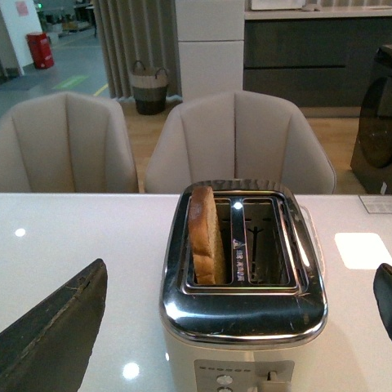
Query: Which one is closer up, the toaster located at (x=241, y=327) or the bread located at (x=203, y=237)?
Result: The toaster.
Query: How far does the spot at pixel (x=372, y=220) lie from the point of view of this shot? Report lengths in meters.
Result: 0.666m.
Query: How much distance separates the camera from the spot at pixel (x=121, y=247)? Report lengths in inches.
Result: 25.0in.
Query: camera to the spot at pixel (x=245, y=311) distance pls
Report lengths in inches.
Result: 10.4in.
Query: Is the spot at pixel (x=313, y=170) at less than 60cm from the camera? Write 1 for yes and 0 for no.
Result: 0
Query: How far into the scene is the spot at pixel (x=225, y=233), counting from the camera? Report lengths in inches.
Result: 16.3in.
